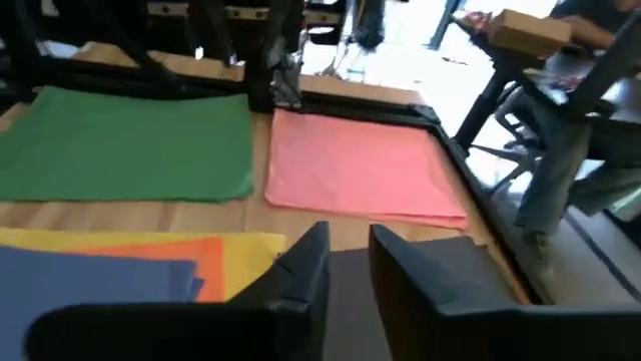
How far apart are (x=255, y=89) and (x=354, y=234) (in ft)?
1.035

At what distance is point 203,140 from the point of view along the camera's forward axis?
51.2 cm

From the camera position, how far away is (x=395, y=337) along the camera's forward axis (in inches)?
3.25

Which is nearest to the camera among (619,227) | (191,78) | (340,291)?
(340,291)

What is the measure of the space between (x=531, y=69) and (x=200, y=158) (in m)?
1.027

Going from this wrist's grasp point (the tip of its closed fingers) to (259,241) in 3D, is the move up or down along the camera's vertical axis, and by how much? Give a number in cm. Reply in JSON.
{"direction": "down", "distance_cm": 5.4}

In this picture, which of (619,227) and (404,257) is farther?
(619,227)

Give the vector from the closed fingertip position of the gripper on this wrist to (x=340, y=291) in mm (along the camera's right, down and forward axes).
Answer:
(11, 106, 261)

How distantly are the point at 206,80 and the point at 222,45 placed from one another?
38.0 centimetres

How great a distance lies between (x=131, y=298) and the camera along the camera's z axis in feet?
1.031

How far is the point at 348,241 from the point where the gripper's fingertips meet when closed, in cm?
32.6

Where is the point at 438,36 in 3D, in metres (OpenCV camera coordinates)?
(1.264, -1.565, 3.483)

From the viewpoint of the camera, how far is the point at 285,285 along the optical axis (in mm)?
64

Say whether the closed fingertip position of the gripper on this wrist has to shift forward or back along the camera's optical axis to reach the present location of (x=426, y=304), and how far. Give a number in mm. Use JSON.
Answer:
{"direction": "back", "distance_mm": 45}

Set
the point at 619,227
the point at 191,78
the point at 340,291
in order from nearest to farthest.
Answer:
the point at 340,291, the point at 191,78, the point at 619,227

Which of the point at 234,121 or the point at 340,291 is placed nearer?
the point at 340,291

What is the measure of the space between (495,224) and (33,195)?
61.7cm

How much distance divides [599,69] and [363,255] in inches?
31.11

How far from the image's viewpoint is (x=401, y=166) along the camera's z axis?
57.2cm

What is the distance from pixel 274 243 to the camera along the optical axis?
0.401 m

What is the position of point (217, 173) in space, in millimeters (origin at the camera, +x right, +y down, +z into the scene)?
(-147, -11, 464)

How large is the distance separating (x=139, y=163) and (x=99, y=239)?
0.419 ft

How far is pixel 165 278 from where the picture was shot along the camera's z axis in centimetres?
33.6

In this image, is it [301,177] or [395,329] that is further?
[301,177]

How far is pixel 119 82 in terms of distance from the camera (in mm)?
564

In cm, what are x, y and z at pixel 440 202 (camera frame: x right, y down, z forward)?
(19.3, 3.2, 52.5)

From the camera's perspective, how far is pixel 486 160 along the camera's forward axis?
6.657 feet
